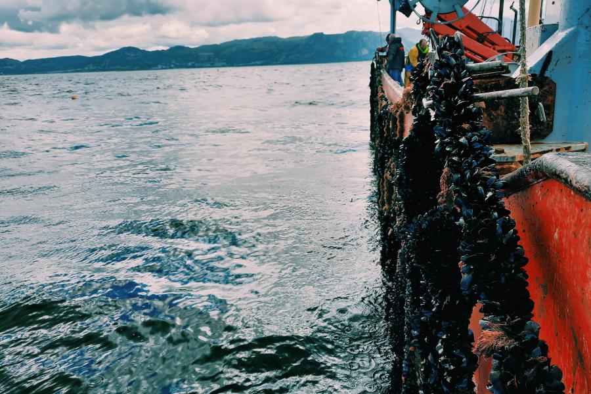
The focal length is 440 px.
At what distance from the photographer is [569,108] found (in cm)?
405

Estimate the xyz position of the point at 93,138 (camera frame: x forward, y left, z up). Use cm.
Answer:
(2084, 960, 279)

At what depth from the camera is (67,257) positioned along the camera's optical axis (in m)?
6.96

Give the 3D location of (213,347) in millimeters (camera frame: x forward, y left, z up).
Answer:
(4664, 870, -1596)

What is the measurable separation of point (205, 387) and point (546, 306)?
327 cm

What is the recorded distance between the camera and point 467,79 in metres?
2.16

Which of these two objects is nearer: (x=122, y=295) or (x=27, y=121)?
(x=122, y=295)

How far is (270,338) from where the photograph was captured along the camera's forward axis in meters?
4.71

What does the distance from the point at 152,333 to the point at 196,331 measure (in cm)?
48

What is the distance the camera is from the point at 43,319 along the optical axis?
5250 mm

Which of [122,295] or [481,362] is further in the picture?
[122,295]

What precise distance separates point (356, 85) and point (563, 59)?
2417 inches

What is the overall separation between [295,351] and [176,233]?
13.8 feet

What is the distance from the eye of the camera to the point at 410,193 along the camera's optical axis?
3.14m

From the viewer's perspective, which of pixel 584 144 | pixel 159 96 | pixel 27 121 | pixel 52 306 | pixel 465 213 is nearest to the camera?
pixel 465 213

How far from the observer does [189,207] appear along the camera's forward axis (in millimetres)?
9500

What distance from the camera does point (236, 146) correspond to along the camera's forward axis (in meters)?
17.5

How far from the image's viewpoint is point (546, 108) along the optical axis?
4094mm

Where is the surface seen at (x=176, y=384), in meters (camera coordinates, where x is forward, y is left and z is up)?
(4.11, 1.11, -1.76)

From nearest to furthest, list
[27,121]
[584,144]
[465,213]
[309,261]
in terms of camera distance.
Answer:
[465,213]
[584,144]
[309,261]
[27,121]

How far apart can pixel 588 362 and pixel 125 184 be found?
11.7m

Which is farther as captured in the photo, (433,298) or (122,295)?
(122,295)

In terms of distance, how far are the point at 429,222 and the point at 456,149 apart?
516 mm
